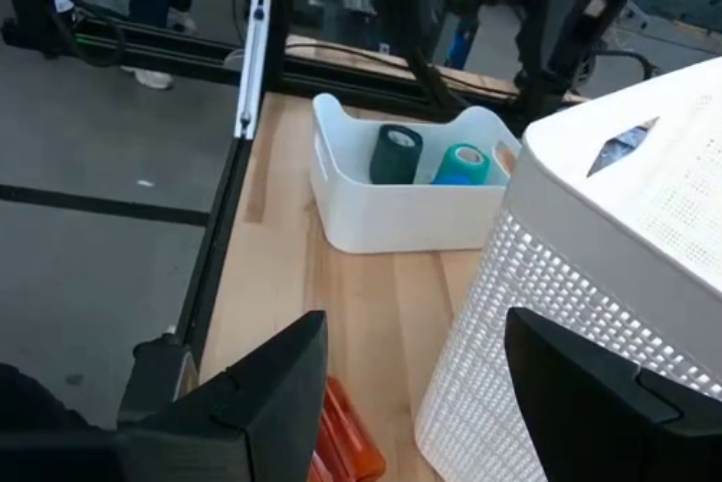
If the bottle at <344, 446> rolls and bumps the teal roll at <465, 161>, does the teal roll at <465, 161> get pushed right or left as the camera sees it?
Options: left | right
right
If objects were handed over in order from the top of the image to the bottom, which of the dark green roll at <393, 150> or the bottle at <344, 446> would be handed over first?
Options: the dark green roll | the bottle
the dark green roll
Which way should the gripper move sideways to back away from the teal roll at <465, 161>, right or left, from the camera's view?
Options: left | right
left
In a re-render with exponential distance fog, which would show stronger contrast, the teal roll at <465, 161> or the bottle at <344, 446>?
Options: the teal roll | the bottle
the bottle
